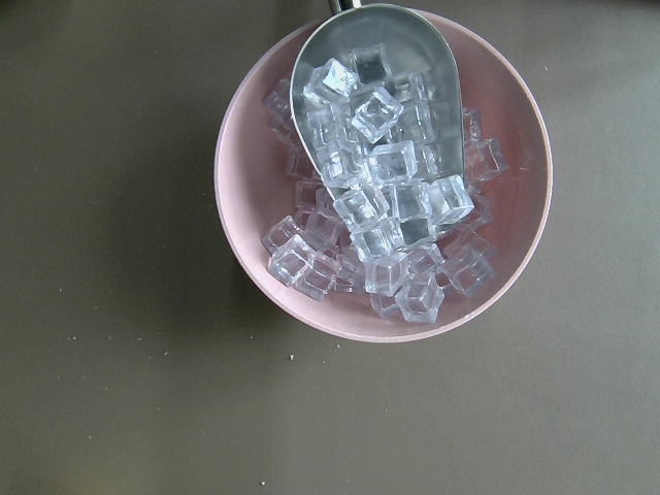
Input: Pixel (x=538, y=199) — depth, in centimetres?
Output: 28.9 centimetres
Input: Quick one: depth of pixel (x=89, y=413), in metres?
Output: 0.375 metres
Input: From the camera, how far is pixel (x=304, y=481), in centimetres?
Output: 37.4 centimetres
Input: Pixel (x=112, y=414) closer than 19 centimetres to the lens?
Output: No
